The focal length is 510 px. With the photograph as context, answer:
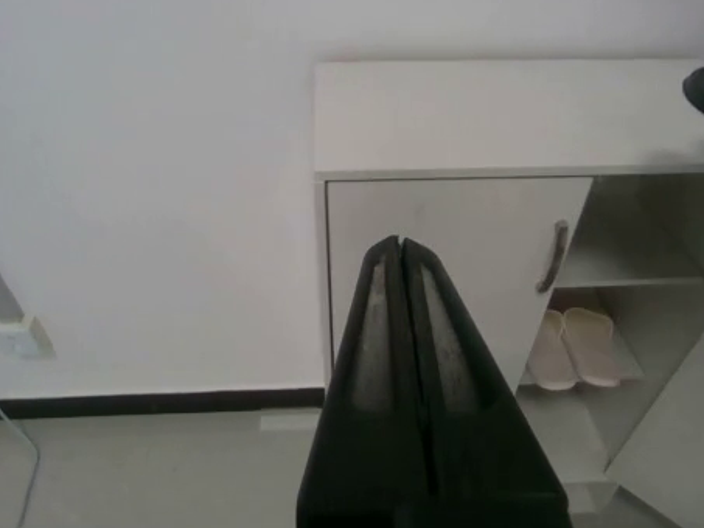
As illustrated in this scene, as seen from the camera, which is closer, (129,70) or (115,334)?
(129,70)

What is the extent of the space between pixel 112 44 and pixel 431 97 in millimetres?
377

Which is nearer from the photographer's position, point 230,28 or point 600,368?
point 230,28

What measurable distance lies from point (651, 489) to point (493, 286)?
0.545m

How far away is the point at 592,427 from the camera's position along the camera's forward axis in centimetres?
90.8

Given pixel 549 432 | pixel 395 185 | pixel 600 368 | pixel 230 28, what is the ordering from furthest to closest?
pixel 549 432, pixel 600 368, pixel 230 28, pixel 395 185

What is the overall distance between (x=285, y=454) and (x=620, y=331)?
0.655m

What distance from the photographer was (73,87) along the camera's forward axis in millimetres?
636

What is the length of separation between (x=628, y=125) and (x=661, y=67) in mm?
193

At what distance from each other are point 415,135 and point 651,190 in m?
0.459

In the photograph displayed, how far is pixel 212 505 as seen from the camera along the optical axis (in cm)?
94.1

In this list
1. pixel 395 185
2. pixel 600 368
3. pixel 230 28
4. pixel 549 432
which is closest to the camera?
pixel 395 185

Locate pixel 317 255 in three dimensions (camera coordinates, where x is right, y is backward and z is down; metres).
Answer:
(-0.031, -0.462, -0.008)

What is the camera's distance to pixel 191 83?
640mm

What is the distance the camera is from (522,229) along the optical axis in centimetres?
46.8

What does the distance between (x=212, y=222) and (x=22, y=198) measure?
0.858 ft

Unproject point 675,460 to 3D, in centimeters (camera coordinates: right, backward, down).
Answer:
(47.0, -73.2, 28.6)

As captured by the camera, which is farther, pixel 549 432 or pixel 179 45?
pixel 549 432

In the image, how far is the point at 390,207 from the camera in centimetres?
43.7

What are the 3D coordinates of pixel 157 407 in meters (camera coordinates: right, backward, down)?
(-0.401, -1.057, 0.296)

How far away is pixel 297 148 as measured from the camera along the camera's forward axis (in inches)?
27.53

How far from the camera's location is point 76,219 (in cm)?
75.9

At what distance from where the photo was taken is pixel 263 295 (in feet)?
2.869
